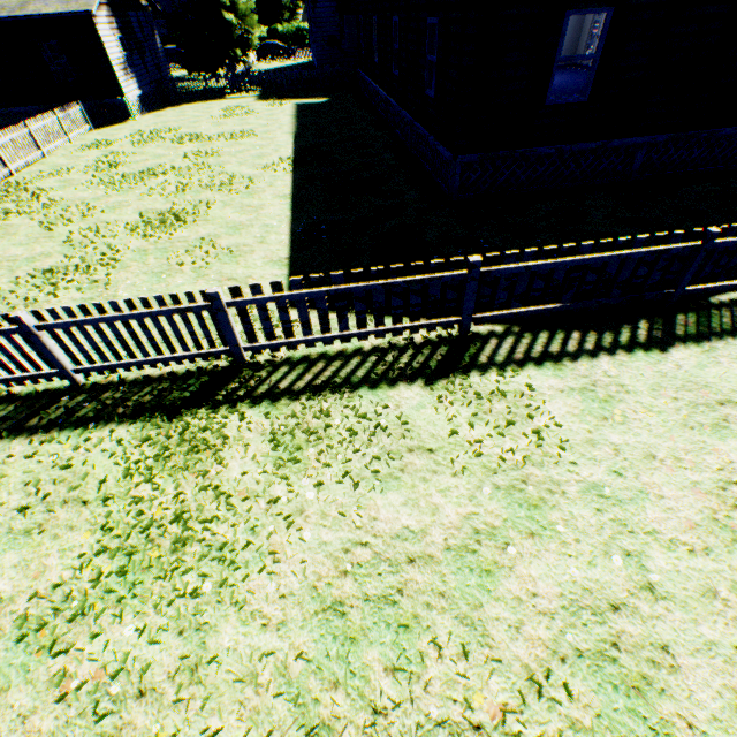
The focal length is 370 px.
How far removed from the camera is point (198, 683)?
2990 mm

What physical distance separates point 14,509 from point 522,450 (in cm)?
578

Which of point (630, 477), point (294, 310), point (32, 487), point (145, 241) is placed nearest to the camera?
point (630, 477)

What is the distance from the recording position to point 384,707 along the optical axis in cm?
282

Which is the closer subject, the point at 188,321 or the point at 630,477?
the point at 630,477

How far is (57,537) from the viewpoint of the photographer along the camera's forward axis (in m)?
3.92

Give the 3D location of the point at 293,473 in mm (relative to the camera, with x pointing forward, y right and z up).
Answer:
(4305, -881, -1231)

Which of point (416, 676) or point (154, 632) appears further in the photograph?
point (154, 632)

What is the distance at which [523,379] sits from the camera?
16.9ft

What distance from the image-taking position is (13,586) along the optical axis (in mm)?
3596

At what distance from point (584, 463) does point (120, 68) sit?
92.8ft

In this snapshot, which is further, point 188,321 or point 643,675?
point 188,321

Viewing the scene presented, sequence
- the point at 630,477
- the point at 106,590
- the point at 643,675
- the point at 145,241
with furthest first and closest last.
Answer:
the point at 145,241
the point at 630,477
the point at 106,590
the point at 643,675

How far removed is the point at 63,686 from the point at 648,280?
8.44m

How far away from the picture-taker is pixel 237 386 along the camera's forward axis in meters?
5.38

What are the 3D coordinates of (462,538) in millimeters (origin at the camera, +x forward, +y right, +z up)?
(3682, 938, -1697)

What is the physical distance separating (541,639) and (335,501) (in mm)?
2195

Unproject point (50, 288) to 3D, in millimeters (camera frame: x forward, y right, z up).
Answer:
(7750, -6696, 1683)

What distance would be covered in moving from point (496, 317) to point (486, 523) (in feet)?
10.7

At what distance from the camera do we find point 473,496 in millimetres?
3982

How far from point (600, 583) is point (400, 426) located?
8.16 ft

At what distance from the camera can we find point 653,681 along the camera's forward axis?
112 inches

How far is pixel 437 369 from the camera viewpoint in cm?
540
